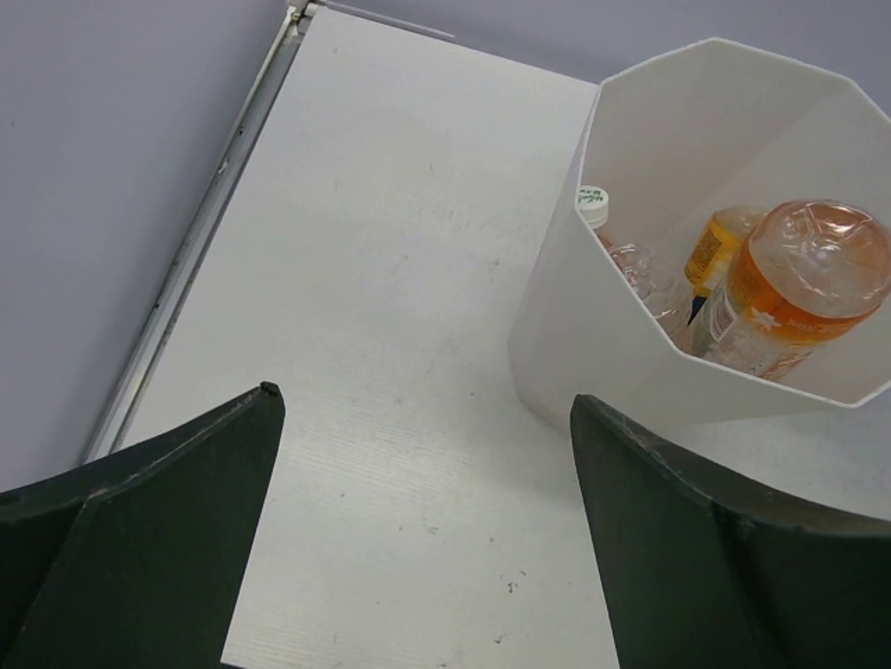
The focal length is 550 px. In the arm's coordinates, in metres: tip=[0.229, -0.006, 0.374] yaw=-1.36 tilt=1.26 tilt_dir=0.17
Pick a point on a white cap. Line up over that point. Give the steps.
White cap: pixel (592, 194)
Going straight down, the gripper lands at: (389, 506)
Error right in the picture ≈ 0.118 m
Error up in the picture ≈ 0.180 m
Picture right, in the arm's axes = (cos(yaw), sin(yaw)) = (cos(-1.36), sin(-1.36)) = (0.209, -0.978)
Picture up, in the arm's axes = (-sin(yaw), cos(yaw)) = (0.978, 0.209)
Move = error right × picture right + error up × picture up = 0.118 × (0.209, -0.978) + 0.180 × (0.978, 0.209) = (0.201, -0.078) m
New position = tip + move = (0.229, -0.006) + (0.201, -0.078) = (0.430, -0.084) m
Distance to move = √(0.201² + (-0.078)²) = 0.216 m
Lined up before the move (within 0.02 m)? 0.216 ≥ 0.02, so no
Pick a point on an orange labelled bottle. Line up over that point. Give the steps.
Orange labelled bottle: pixel (809, 275)
Going straight down, the gripper lands at: (389, 506)
Error right in the picture ≈ 0.171 m
Error up in the picture ≈ 0.076 m
Picture right, in the arm's axes = (cos(yaw), sin(yaw)) = (cos(-1.36), sin(-1.36)) = (0.209, -0.978)
Picture up, in the arm's axes = (-sin(yaw), cos(yaw)) = (0.978, 0.209)
Move = error right × picture right + error up × picture up = 0.171 × (0.209, -0.978) + 0.076 × (0.978, 0.209) = (0.110, -0.151) m
New position = tip + move = (0.229, -0.006) + (0.110, -0.151) = (0.339, -0.157) m
Distance to move = √(0.110² + (-0.151)²) = 0.187 m
Lined up before the move (within 0.02 m)? 0.187 ≥ 0.02, so no
